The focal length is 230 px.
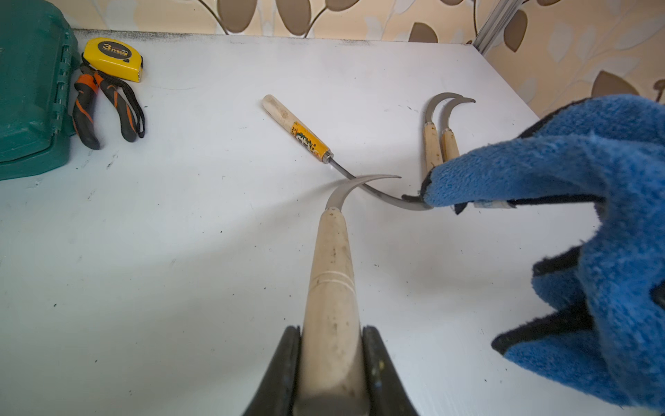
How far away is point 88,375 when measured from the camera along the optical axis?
0.187m

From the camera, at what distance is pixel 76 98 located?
28.3cm

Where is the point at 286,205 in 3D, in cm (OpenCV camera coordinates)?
(-5.7, -0.2, 29.0)

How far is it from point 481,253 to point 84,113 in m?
0.523

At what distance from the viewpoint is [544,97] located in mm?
561

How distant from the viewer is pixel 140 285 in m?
0.222

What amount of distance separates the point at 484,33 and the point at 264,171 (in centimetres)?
73.2

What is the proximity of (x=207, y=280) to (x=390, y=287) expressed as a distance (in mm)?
196

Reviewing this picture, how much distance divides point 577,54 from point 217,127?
29.17 inches

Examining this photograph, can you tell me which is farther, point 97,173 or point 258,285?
point 97,173

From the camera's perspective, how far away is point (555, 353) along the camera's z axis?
12.0cm

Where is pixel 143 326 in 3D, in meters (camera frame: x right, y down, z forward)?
(-0.169, 0.100, 0.208)

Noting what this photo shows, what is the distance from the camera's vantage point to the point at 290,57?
0.440 metres

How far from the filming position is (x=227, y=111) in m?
0.344

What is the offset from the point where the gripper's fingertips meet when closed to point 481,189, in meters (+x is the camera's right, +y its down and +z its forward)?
(0.075, -0.059, 0.022)

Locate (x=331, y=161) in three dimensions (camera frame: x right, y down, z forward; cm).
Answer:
(0.0, -6.1, 33.4)

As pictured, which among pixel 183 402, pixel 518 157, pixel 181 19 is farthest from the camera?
pixel 181 19

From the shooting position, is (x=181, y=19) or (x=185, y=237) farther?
(x=181, y=19)

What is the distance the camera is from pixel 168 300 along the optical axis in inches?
8.68

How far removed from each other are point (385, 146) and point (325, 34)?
12.69 inches

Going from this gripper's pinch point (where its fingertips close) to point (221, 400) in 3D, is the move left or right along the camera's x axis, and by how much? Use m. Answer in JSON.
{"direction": "left", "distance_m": 0.093}

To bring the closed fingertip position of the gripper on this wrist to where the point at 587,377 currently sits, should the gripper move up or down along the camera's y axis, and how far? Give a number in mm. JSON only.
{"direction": "down", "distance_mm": 26}

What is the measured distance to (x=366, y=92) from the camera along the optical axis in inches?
17.13

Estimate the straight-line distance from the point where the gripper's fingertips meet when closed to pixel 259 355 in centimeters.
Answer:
15.7

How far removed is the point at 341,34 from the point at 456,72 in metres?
0.277

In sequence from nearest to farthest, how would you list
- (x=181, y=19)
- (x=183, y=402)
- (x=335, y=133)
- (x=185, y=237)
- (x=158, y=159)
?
(x=183, y=402), (x=185, y=237), (x=158, y=159), (x=335, y=133), (x=181, y=19)

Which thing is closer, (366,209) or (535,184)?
(535,184)
